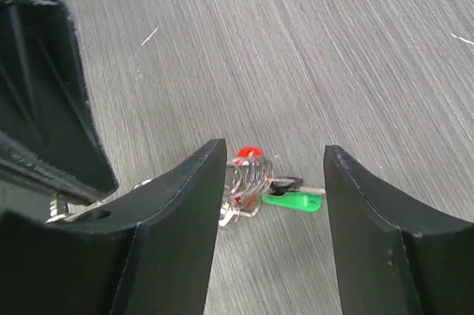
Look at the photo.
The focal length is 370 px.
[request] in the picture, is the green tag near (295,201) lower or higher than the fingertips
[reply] lower
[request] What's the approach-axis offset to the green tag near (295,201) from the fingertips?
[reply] 45 millimeters
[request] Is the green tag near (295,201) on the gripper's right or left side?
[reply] right
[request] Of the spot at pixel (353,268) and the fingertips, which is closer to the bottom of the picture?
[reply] the spot at pixel (353,268)
